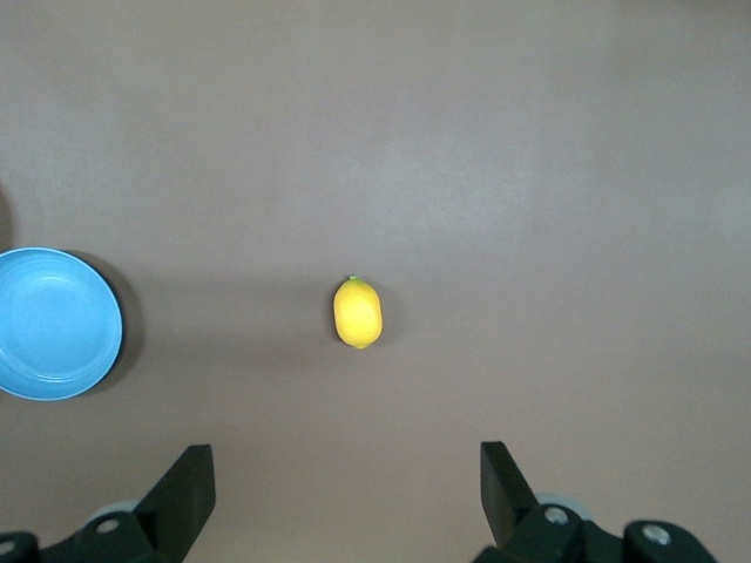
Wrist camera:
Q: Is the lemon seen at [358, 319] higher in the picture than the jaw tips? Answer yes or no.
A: Yes.
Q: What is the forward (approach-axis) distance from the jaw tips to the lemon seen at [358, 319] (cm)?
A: The forward offset of the lemon seen at [358, 319] from the gripper's fingertips along the gripper's axis is 38.4 cm.
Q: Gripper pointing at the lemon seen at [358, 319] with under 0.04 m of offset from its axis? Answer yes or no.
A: Yes.
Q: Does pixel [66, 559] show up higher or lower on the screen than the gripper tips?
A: In the shot, pixel [66, 559] appears lower than the gripper tips.
